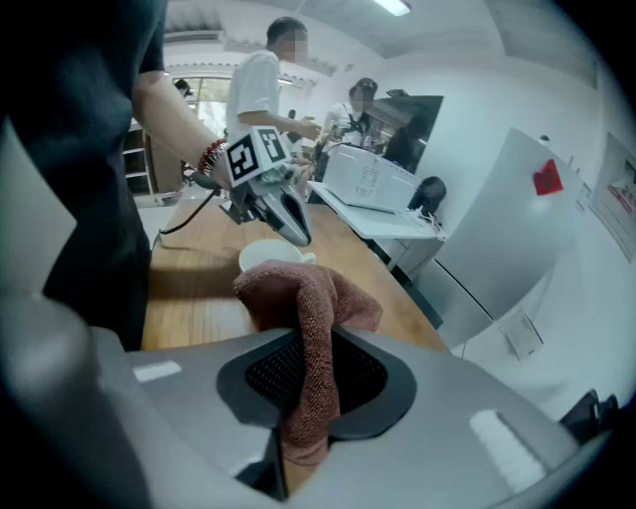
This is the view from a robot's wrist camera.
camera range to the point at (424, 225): 89 cm
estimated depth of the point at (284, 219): 23 cm
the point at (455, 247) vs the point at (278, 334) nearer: the point at (278, 334)
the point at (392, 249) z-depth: 152 cm
